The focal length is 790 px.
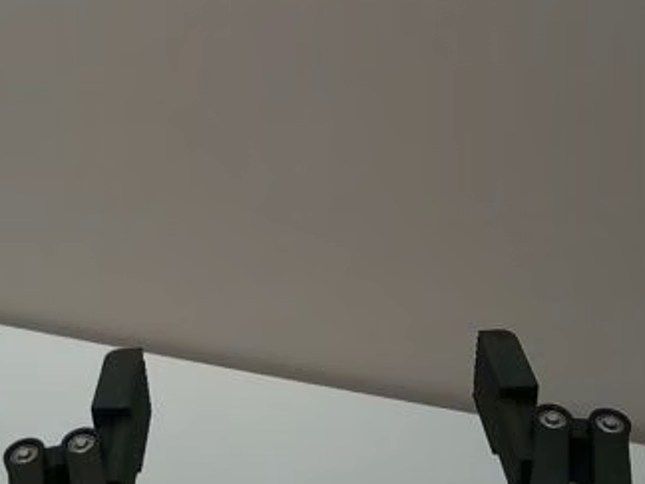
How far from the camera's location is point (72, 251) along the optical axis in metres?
0.472

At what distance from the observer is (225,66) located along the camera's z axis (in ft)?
1.308

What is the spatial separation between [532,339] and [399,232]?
0.308 feet

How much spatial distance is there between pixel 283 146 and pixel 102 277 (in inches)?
5.84

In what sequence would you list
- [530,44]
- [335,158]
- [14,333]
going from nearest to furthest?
[530,44] → [335,158] → [14,333]

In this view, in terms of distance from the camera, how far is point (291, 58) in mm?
390

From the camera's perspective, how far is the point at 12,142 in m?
0.447

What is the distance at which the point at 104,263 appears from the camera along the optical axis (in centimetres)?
47.1

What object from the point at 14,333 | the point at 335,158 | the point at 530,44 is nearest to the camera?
the point at 530,44

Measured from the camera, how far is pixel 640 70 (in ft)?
1.180

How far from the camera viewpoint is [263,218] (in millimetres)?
435

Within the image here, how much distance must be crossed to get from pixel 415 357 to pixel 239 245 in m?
0.118

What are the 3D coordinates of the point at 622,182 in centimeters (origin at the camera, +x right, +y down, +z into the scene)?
(14.6, -3.0, 38.6)

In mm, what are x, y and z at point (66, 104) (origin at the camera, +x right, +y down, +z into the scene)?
(-143, -77, 428)

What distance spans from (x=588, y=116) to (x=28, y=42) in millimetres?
295

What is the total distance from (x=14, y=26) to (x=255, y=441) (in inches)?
9.98

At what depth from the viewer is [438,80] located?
1.247 feet

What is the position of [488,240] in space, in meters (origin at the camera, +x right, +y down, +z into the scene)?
(0.086, -0.002, 0.413)

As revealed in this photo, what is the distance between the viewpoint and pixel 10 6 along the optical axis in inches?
16.03

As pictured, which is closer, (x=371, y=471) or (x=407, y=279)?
(x=371, y=471)

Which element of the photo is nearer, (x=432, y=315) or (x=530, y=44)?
(x=530, y=44)

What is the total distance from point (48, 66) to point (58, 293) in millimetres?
146
